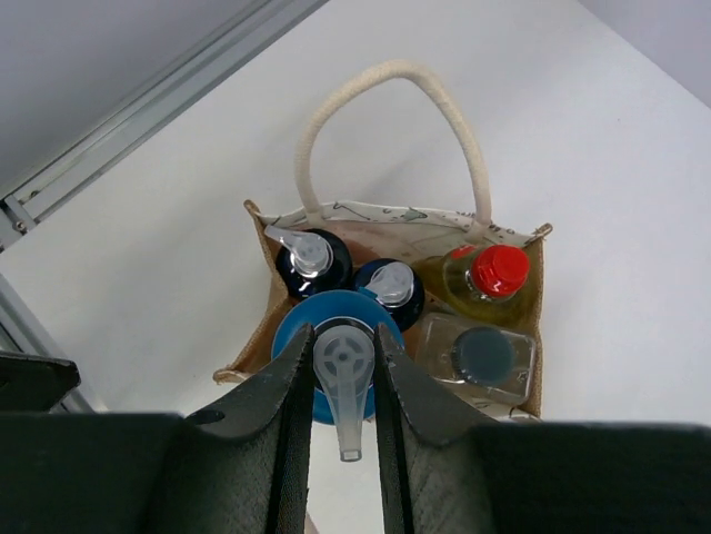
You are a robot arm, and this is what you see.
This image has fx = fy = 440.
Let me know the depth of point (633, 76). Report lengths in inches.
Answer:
The camera is 20in from point (633, 76).
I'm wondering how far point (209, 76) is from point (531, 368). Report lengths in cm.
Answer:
Approximately 47cm.
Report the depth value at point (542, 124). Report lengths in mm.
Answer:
I'd say 491mm.
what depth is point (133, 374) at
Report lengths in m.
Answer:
Roughly 0.42m from the viewpoint.
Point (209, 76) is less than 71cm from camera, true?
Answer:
yes
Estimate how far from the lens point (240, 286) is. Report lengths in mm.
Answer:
Maybe 442mm.
